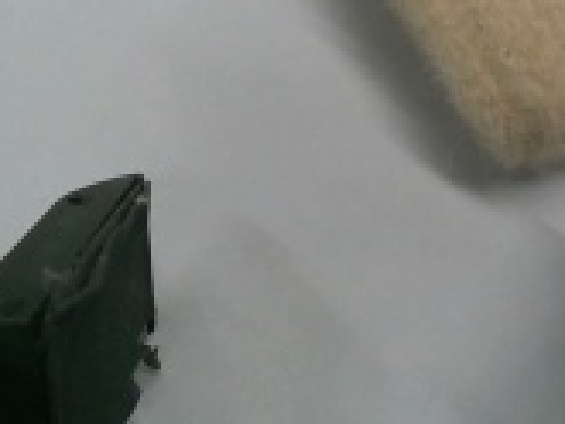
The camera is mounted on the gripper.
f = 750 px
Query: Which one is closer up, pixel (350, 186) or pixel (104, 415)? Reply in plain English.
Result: Between pixel (350, 186) and pixel (104, 415), the one more in the foreground is pixel (104, 415).
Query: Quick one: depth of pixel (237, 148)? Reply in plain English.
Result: The depth at pixel (237, 148) is 12.1 cm.
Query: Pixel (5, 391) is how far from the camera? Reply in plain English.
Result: The distance from the camera to pixel (5, 391) comes out to 6.3 cm.
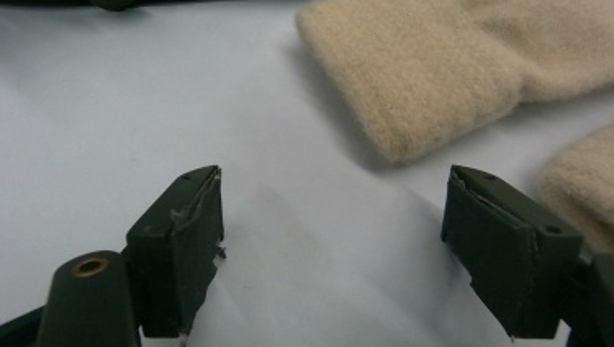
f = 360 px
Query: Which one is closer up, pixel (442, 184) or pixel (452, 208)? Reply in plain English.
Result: Between pixel (442, 184) and pixel (452, 208), the one more in the foreground is pixel (452, 208).
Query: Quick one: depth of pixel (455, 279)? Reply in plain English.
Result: The depth at pixel (455, 279) is 10.1 cm.
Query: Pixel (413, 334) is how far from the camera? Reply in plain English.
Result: The distance from the camera to pixel (413, 334) comes out to 9.4 cm.
